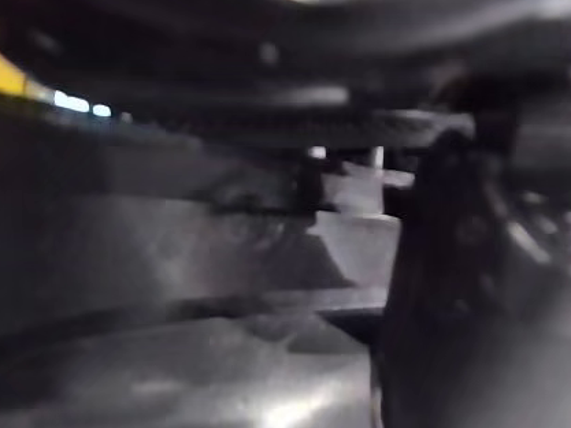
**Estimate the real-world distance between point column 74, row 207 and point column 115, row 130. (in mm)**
15 mm.

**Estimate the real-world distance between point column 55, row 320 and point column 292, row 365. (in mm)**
47 mm.

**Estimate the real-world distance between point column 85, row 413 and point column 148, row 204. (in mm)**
40 mm.

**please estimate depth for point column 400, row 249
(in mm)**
66 mm.

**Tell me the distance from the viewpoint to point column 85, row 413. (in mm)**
77 mm.

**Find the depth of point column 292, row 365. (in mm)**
89 mm.

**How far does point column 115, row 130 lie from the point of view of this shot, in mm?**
72 mm.

